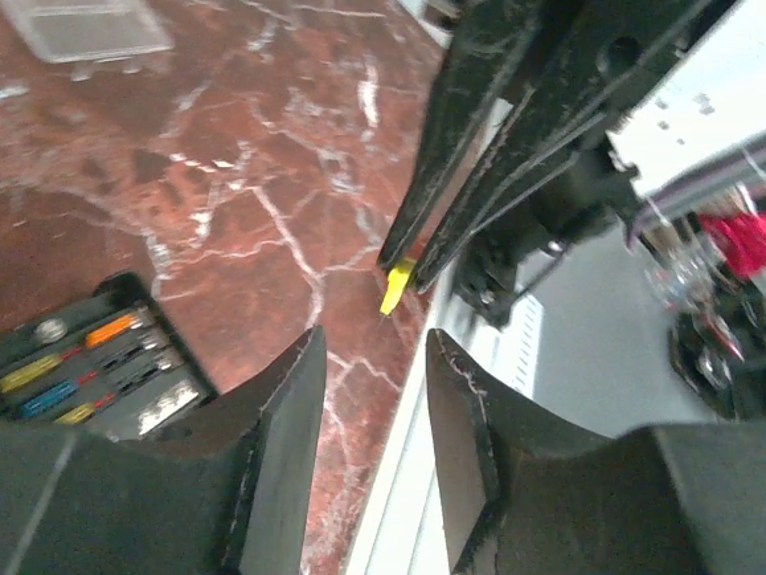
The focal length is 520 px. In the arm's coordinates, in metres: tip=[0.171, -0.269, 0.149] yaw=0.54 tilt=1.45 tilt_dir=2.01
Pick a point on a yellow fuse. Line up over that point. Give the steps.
Yellow fuse: pixel (21, 376)
Where the gripper would land: (162, 433)
Error right in the image ≈ -0.068 m
Error up in the image ≈ 0.006 m
Image right, in the arm's axes = (cos(yaw), sin(yaw)) = (cos(0.54), sin(0.54)) = (0.858, 0.514)
Image up, in the arm's axes = (-sin(yaw), cos(yaw)) = (-0.514, 0.858)
Move = error right × image right + error up × image up = -0.068 × (0.858, 0.514) + 0.006 × (-0.514, 0.858) = (-0.061, -0.030) m
Target = tip + move = (0.171, -0.269) + (-0.061, -0.030) = (0.110, -0.299) m
Distance to move = √((-0.061)² + (-0.030)²) = 0.068 m
Already lined up (within 0.02 m)? 0.068 ≥ 0.02, so no
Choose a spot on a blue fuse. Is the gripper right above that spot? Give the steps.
Blue fuse: pixel (60, 392)
Where the gripper would land: (162, 433)
Error right in the image ≈ -0.052 m
Error up in the image ≈ 0.002 m
Image right, in the arm's axes = (cos(yaw), sin(yaw)) = (cos(0.54), sin(0.54)) = (0.858, 0.514)
Image up, in the arm's axes = (-sin(yaw), cos(yaw)) = (-0.514, 0.858)
Move = error right × image right + error up × image up = -0.052 × (0.858, 0.514) + 0.002 × (-0.514, 0.858) = (-0.046, -0.025) m
Target = tip + move = (0.171, -0.269) + (-0.046, -0.025) = (0.125, -0.294) m
Distance to move = √((-0.046)² + (-0.025)²) = 0.052 m
Lined up (within 0.02 m)? 0.052 ≥ 0.02, so no
